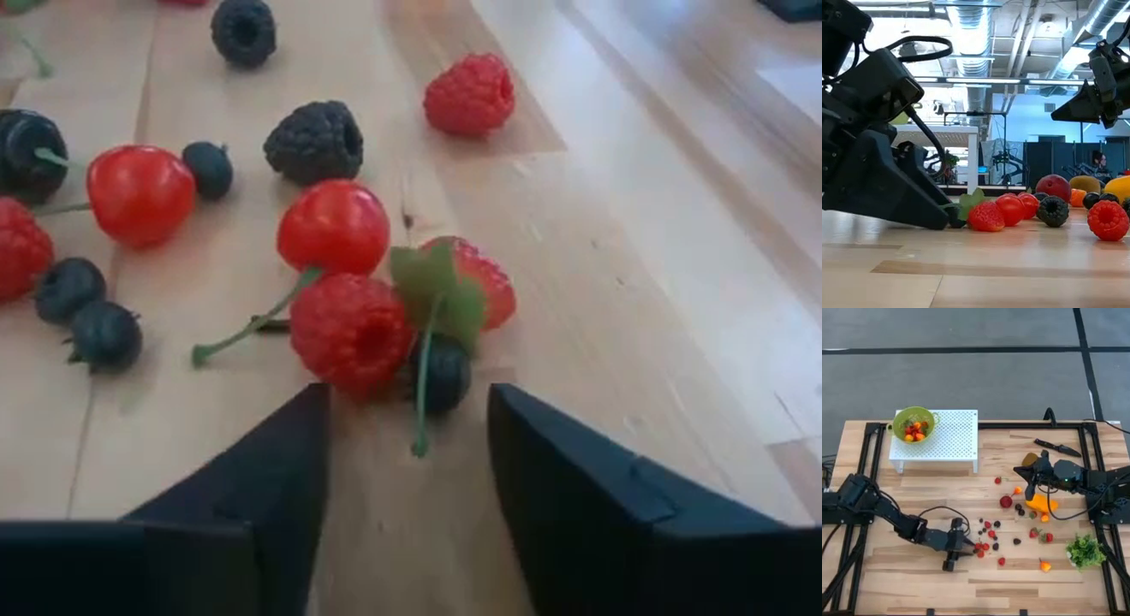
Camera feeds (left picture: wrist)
Find the depth of the red raspberry at pixel column 352, row 331.
[A] 155 millimetres [B] 69 millimetres [C] 104 millimetres [D] 46 millimetres
C
What distance separates the spot at pixel column 614, row 392 from the leafy strawberry at pixel column 471, row 286?
[A] 144 millimetres [B] 276 millimetres [C] 39 millimetres [D] 75 millimetres
C
how far away is the spot at pixel column 672, row 502 from the camera in this shot
[A] 113 millimetres [B] 64 millimetres [C] 345 millimetres [D] 197 millimetres
B
Let me know the depth of the leafy strawberry at pixel column 471, row 286.
[A] 109 millimetres [B] 73 millimetres [C] 162 millimetres
A
Where along the depth axis is the glossy red cherry tomato at pixel column 334, row 226, counting from the camera?
[A] 33 millimetres [B] 63 millimetres [C] 120 millimetres [D] 17 millimetres
C
What distance separates the spot at pixel column 495, row 426 from the camera?
[A] 56 millimetres [B] 101 millimetres [C] 182 millimetres [D] 329 millimetres
B
